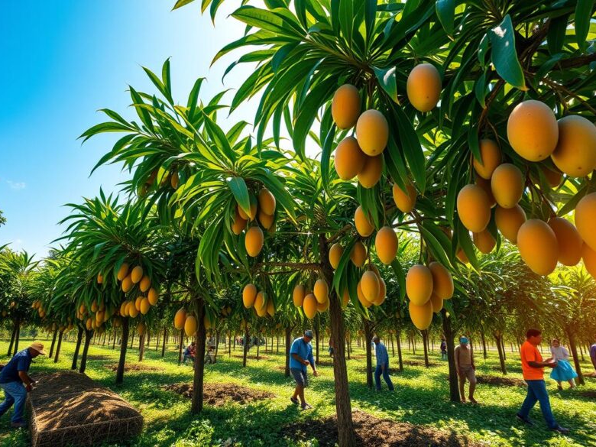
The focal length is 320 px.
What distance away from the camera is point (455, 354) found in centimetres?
801

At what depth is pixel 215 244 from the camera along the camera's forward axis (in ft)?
7.69

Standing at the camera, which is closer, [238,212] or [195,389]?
[238,212]

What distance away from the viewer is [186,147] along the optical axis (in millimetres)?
2501

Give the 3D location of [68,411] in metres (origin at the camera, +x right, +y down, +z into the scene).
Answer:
(-3.37, 2.75, 4.57)

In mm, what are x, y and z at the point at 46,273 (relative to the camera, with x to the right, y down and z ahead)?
(-7004, 1399, 8655)

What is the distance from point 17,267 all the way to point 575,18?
1437cm

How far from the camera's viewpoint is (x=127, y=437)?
468 centimetres

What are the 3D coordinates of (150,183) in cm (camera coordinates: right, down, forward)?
(-130, -35, 277)

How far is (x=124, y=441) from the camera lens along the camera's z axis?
458 cm

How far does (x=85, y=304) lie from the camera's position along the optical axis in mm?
4976

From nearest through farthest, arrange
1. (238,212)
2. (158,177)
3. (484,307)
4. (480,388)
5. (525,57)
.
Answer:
(525,57) → (238,212) → (158,177) → (484,307) → (480,388)

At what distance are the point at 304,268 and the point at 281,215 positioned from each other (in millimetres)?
572

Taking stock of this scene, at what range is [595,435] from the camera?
5480mm

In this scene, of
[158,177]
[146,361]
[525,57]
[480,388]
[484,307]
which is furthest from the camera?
[146,361]

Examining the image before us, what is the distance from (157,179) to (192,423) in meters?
4.70

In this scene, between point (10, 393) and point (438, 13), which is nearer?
point (438, 13)

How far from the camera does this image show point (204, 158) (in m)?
2.10

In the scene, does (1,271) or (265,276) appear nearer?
(265,276)

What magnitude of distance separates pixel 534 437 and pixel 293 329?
498 inches

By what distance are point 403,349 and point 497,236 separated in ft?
176

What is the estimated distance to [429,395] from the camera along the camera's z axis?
8754 millimetres

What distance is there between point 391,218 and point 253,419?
17.5 ft
